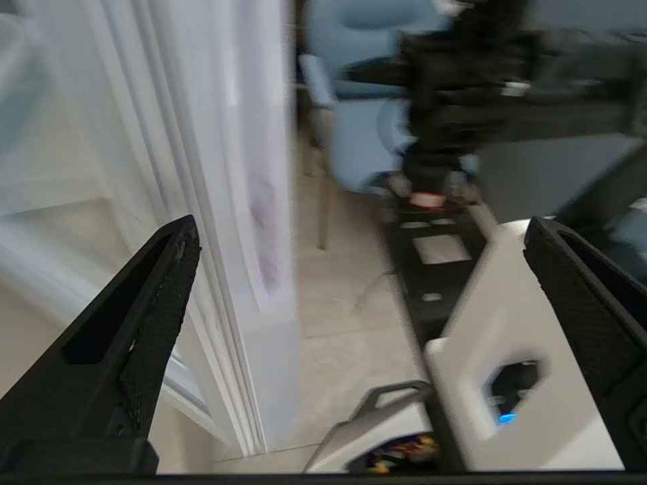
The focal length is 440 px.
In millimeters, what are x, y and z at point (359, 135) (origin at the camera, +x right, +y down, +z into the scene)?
(122, -359, 1471)

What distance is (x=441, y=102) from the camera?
53.4 cm

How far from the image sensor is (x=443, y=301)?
0.57 meters

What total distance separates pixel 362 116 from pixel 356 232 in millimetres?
492

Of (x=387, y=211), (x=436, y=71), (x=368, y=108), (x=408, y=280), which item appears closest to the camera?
(x=436, y=71)

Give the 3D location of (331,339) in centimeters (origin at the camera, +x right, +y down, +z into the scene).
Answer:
(2.8, 32.7, 147.3)

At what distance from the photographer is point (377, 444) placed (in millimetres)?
1002

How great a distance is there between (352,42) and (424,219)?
101.5 centimetres

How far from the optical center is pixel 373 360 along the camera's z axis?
56.99 inches

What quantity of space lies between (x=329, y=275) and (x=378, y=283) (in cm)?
19.0

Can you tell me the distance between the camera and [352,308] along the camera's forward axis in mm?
1574

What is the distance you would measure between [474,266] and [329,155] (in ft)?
2.82

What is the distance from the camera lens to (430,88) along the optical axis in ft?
1.71

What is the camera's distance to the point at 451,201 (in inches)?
25.52

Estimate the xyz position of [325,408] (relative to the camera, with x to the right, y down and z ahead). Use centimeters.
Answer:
(0.8, 49.8, 130.9)

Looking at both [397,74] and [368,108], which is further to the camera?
[368,108]

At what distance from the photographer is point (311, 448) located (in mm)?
1216

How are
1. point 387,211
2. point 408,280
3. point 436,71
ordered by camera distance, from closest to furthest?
1. point 436,71
2. point 408,280
3. point 387,211

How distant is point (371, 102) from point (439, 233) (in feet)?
3.63

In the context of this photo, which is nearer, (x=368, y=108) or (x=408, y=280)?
(x=408, y=280)

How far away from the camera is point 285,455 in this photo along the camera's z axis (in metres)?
1.18

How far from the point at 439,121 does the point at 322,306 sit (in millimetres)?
1095

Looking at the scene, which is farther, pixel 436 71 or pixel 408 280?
pixel 408 280
